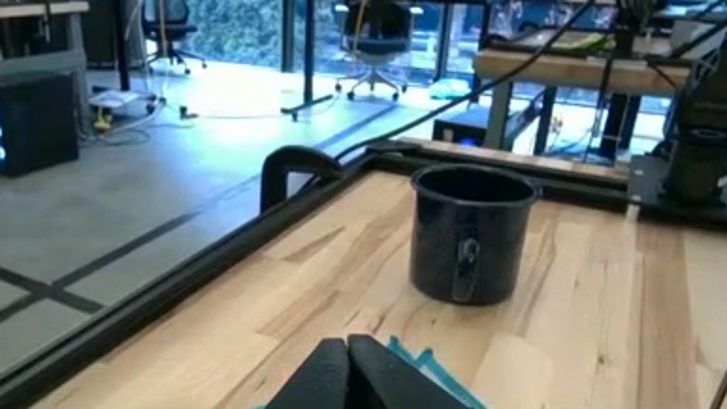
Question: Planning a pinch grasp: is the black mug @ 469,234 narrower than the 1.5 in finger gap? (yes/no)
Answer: No

